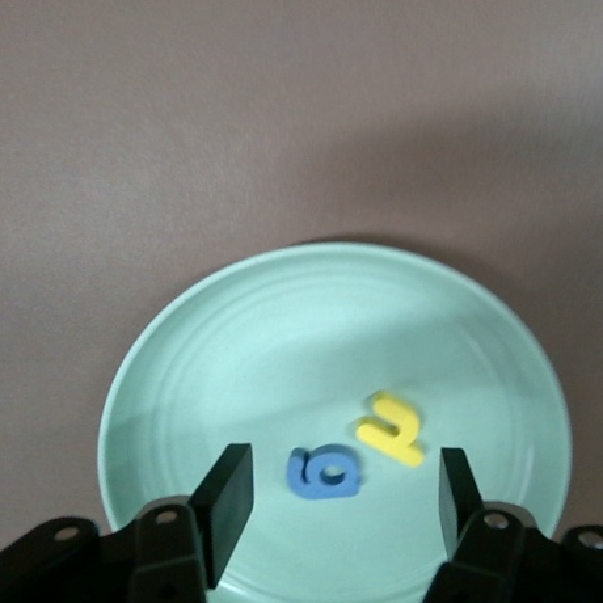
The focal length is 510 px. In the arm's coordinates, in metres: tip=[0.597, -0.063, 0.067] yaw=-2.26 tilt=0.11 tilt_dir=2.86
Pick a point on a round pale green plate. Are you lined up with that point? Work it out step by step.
Round pale green plate: pixel (189, 354)
Spot straight below the gripper: (348, 402)
Gap right in the picture ≈ -0.068 m
Gap up in the picture ≈ 0.026 m
Picture right, in the arm's axes = (cos(yaw), sin(yaw)) = (cos(-2.26), sin(-2.26)) = (-0.636, -0.772)
Picture up, in the arm's axes = (-sin(yaw), cos(yaw)) = (0.772, -0.636)
Move = gap right × picture right + gap up × picture up = -0.068 × (-0.636, -0.772) + 0.026 × (0.772, -0.636) = (0.063, 0.036) m
Target = tip + move = (0.597, -0.063) + (0.063, 0.036) = (0.660, -0.027) m
Length of the move = √(0.063² + 0.036²) = 0.073 m
Lined up (within 0.02 m)? 0.073 ≥ 0.02, so no
